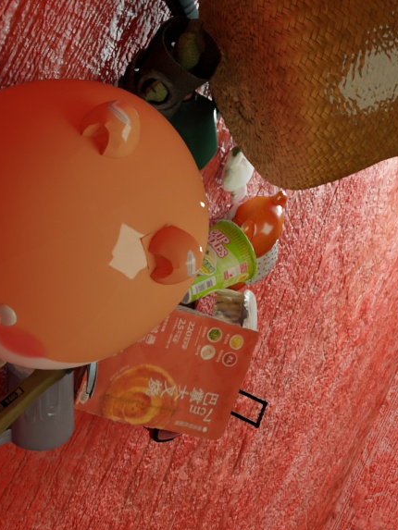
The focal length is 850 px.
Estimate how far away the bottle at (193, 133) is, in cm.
107.9
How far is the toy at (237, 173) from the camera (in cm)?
128.8
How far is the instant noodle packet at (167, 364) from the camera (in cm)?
111.1
